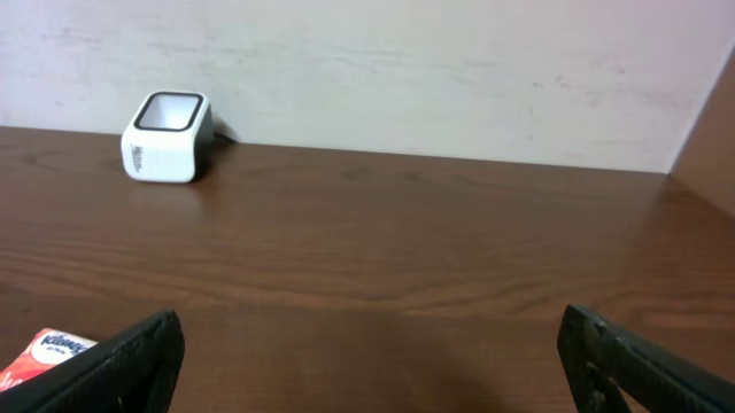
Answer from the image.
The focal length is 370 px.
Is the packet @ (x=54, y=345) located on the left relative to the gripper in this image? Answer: Yes
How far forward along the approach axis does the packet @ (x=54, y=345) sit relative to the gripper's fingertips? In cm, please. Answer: About 10.2 cm, forward only.
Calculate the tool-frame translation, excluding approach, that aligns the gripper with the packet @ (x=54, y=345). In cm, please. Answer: Shift 19.7 cm left and 10.7 cm down.
